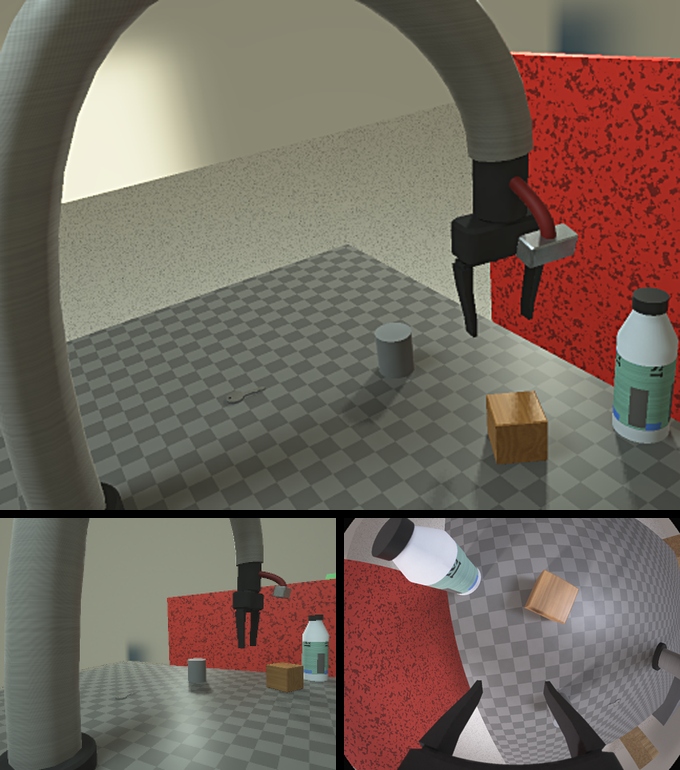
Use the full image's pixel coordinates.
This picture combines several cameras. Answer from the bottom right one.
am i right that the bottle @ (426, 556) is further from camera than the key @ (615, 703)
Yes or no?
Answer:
no
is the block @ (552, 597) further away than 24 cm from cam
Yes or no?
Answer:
no
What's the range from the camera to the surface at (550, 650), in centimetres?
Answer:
19.4 cm
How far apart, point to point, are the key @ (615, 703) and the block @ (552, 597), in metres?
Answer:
0.327 m
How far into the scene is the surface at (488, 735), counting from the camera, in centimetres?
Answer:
138.7 cm
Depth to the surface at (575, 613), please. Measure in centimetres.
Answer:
17.9 cm
